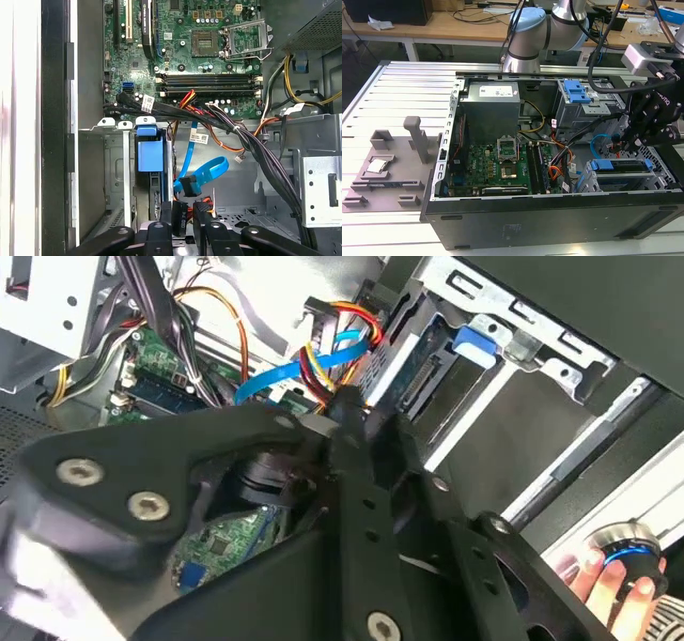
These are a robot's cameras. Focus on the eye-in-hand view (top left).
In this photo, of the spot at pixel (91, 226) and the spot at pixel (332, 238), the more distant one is the spot at pixel (91, 226).
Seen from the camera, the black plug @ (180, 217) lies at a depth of 15.8 centimetres.
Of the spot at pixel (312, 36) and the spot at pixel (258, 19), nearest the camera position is the spot at pixel (312, 36).
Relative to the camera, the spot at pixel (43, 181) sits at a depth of 16.7 centimetres.
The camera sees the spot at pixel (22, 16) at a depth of 35.4 centimetres.
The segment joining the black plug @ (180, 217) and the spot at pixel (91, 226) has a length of 15.0 centimetres.
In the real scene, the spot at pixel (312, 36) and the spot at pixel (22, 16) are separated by 44.5 centimetres, point to point.
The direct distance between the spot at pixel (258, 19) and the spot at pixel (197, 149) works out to 21.5 centimetres.
